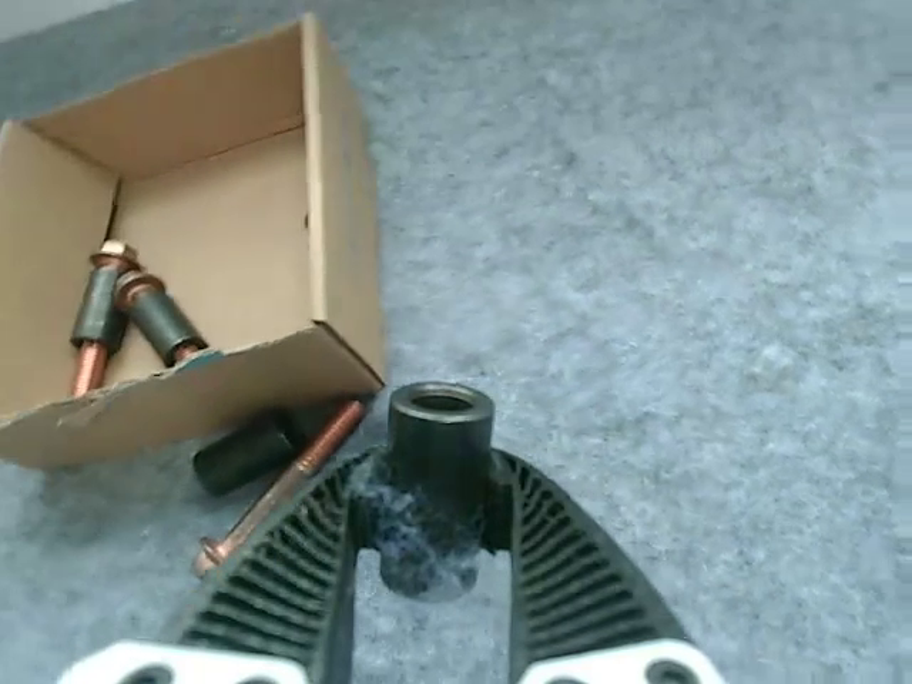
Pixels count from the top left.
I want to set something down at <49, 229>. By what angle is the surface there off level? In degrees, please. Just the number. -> 73
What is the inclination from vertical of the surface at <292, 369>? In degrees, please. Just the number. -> 2
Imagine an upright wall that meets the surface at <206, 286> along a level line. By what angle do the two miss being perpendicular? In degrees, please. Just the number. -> 1
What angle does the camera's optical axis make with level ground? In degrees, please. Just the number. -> 57
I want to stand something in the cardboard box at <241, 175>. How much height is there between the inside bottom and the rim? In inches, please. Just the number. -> 2.0
